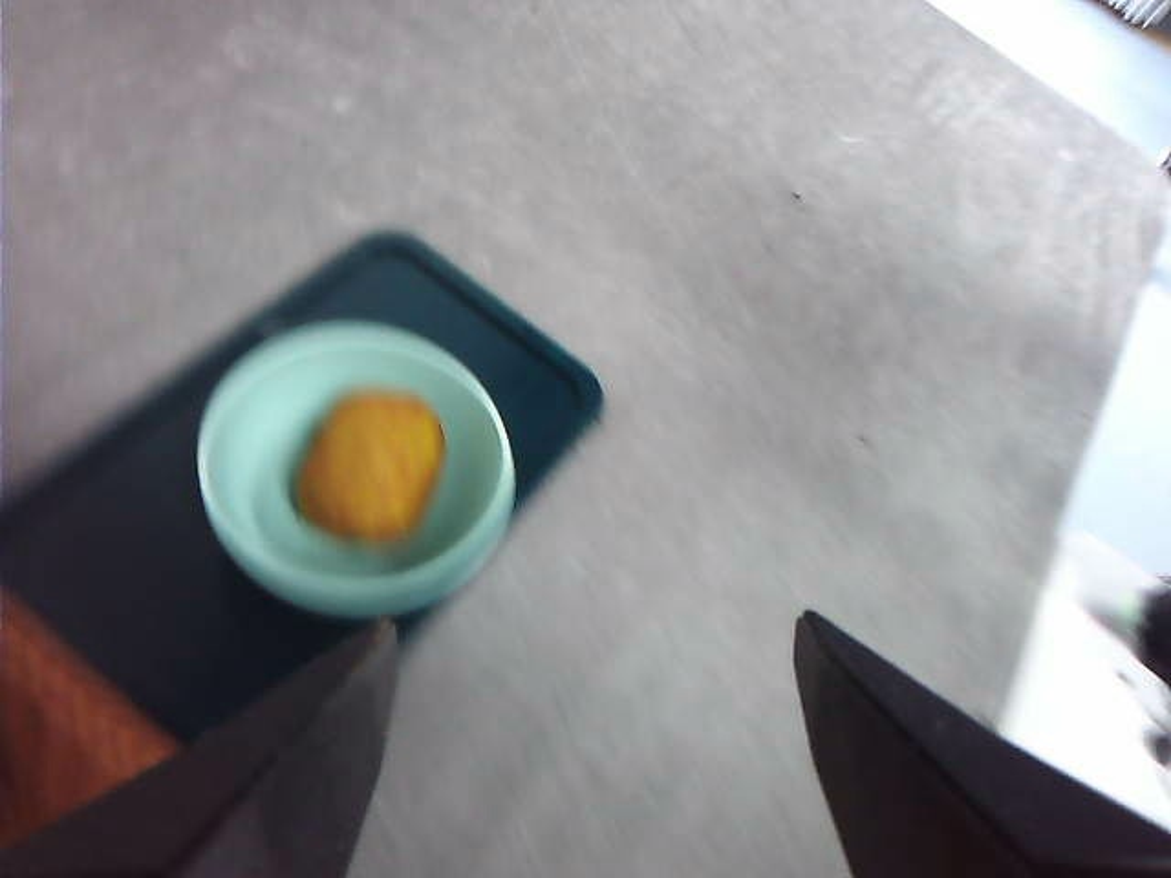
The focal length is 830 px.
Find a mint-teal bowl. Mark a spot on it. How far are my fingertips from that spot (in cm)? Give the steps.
Where the fingertips would meet: at (606, 639), depth ≈ 12.3 cm
Mint-teal bowl: at (266, 410), depth ≈ 36.3 cm
Forward = object depth − fingertip depth = 36.3 − 12.3 = 24.0 cm
Right of the fingertips ≈ -14.6 cm
Down from the fingertips ≈ -4.2 cm
Total distance = √(forward² + right² + down²) = √(24.0² + (-14.6)² + (-4.2)²) = 28.4 cm
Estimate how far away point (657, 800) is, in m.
0.363
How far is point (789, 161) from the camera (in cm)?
61.7
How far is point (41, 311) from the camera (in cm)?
39.8
